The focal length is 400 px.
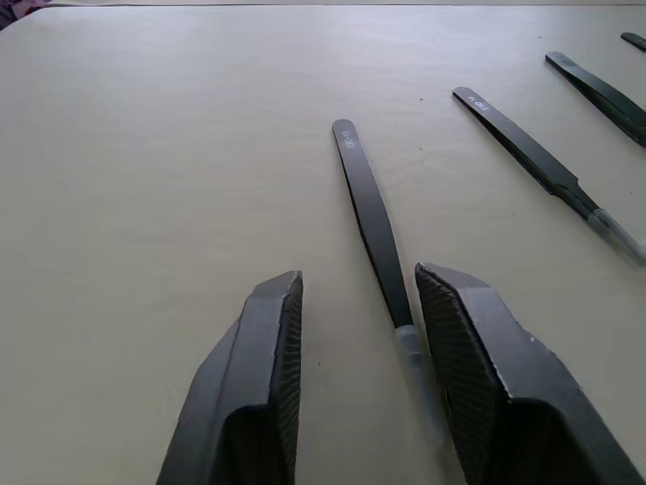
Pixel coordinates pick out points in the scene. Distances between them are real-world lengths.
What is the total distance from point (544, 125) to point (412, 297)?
113 mm

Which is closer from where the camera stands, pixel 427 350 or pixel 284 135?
pixel 427 350

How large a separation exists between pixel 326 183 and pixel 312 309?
5.3 cm

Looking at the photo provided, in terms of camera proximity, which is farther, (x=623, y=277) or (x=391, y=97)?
(x=391, y=97)

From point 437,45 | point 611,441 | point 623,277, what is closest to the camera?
point 611,441

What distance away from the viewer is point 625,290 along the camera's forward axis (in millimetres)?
114

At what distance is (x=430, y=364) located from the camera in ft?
0.302

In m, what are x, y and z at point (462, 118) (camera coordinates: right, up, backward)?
(0.061, 0.053, -0.171)

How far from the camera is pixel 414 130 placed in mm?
164

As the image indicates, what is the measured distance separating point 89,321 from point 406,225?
0.094 m

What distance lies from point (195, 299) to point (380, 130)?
10.1 centimetres

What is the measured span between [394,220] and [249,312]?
6.8 cm

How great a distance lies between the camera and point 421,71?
0.198m

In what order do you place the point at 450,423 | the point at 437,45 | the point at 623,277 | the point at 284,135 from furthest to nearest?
the point at 437,45
the point at 284,135
the point at 623,277
the point at 450,423

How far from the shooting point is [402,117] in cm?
17.0

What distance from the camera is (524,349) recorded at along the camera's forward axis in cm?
6.3

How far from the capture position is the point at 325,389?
0.298 ft

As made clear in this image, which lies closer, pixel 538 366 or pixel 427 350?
pixel 538 366

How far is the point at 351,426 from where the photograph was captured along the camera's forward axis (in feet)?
0.282

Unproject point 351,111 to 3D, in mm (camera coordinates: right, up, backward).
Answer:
(13, 56, -172)

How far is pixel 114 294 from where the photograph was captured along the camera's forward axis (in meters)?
0.108

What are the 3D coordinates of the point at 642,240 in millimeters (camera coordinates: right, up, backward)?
(104, 0, -126)

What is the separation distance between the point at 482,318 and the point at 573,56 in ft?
0.714
